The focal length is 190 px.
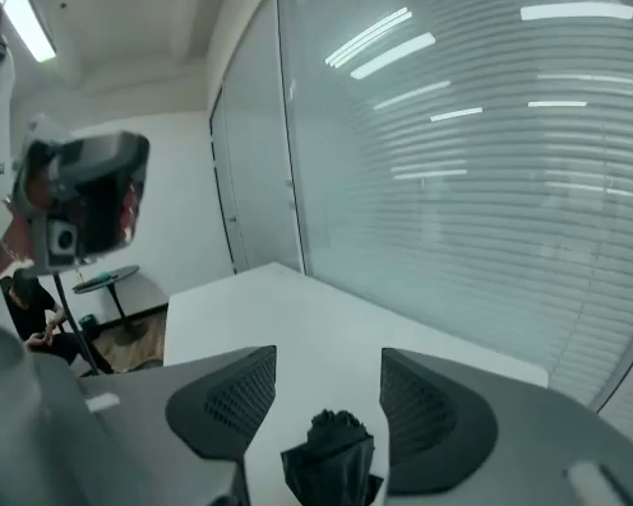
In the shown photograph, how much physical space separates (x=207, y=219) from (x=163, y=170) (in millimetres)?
1065

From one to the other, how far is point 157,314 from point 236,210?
2.55m

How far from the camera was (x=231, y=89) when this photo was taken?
1.54 metres

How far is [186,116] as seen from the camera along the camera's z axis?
2.49 m

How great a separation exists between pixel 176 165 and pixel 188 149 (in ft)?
1.00

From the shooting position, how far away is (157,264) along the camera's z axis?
8.699 ft

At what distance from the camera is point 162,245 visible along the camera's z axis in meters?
2.66

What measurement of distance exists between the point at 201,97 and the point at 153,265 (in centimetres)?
286.0

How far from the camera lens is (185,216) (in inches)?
110.47

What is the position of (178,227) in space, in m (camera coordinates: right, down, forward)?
(-2.218, -0.414, 2.763)

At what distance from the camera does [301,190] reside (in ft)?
2.88

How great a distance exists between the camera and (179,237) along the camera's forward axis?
9.159 feet

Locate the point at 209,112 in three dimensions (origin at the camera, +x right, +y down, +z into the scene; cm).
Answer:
(-170.0, -218.9, 247.5)

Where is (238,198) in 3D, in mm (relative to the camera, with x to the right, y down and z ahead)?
(-808, -562, 1895)

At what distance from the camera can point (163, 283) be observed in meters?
2.74

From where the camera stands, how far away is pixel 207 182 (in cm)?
289.4
